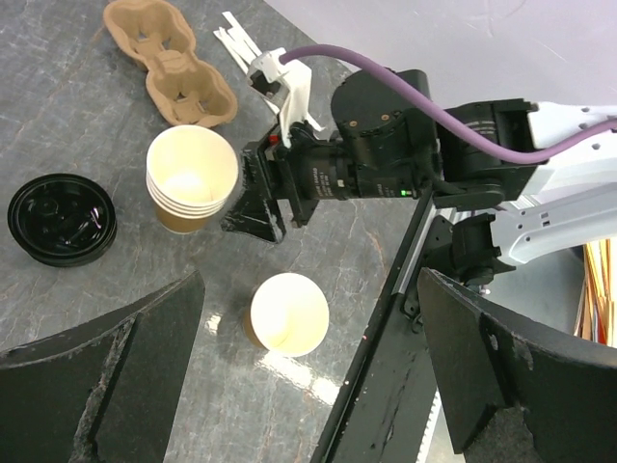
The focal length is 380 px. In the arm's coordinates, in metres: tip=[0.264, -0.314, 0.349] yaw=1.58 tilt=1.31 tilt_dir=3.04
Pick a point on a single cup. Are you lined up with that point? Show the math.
Single cup: pixel (287, 313)
Spot straight below the gripper: (201, 357)
Gap right in the image ≈ 0.102 m
Gap up in the image ≈ 0.055 m
Image right, in the arm's axes = (cos(yaw), sin(yaw)) = (cos(1.58), sin(1.58)) = (-0.009, 1.000)
Image up, in the arm's axes = (-sin(yaw), cos(yaw)) = (-1.000, -0.009)
Move = gap right × image right + gap up × image up = 0.102 × (-0.009, 1.000) + 0.055 × (-1.000, -0.009) = (-0.056, 0.102) m
New position = tip + move = (0.264, -0.314) + (-0.056, 0.102) = (0.208, -0.212) m
Distance to move = √((-0.056)² + 0.102²) = 0.116 m
Lined up (within 0.02 m)? 0.116 ≥ 0.02, so no
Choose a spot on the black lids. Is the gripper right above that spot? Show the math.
Black lids: pixel (62, 219)
Spot straight below the gripper: (201, 357)
Gap right in the image ≈ -0.160 m
Gap up in the image ≈ 0.124 m
Image right, in the arm's axes = (cos(yaw), sin(yaw)) = (cos(1.58), sin(1.58)) = (-0.009, 1.000)
Image up, in the arm's axes = (-sin(yaw), cos(yaw)) = (-1.000, -0.009)
Move = gap right × image right + gap up × image up = -0.160 × (-0.009, 1.000) + 0.124 × (-1.000, -0.009) = (-0.123, -0.161) m
New position = tip + move = (0.264, -0.314) + (-0.123, -0.161) = (0.141, -0.475) m
Distance to move = √((-0.123)² + (-0.161)²) = 0.203 m
Lined up (within 0.02 m)? 0.203 ≥ 0.02, so no
